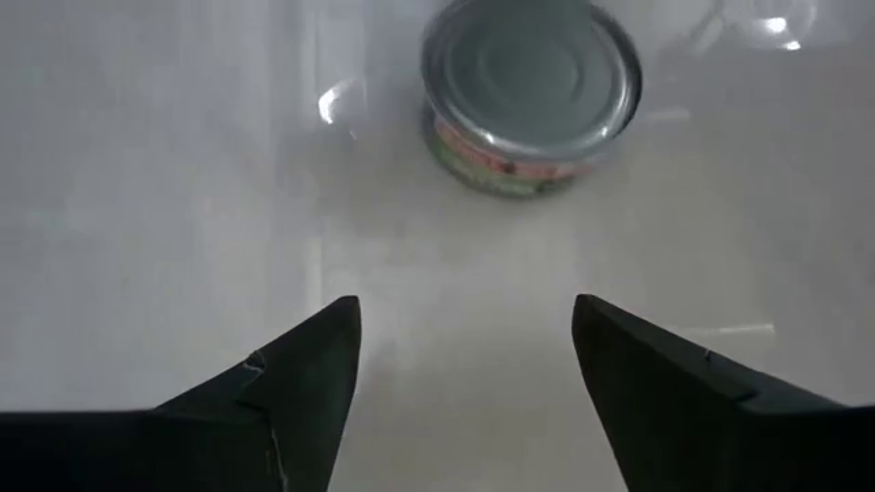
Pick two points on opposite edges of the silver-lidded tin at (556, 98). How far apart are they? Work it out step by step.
Physical size ≈ 7.9 cm
Edge pixels: (427, 98), (639, 98)
Apparent size = 639 - 427 = 212 px
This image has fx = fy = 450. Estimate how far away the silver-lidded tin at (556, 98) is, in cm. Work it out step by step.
Distance = focal length * physical size / apparent size = 450 * 7.9 / 212 = 16.8 cm
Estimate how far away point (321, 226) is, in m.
0.179
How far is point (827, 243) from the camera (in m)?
0.193
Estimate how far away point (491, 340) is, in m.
0.169
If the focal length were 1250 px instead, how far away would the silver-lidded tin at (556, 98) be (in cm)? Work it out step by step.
Distance = focal length * physical size / apparent size = 1250 * 7.9 / 212 = 46.6 cm
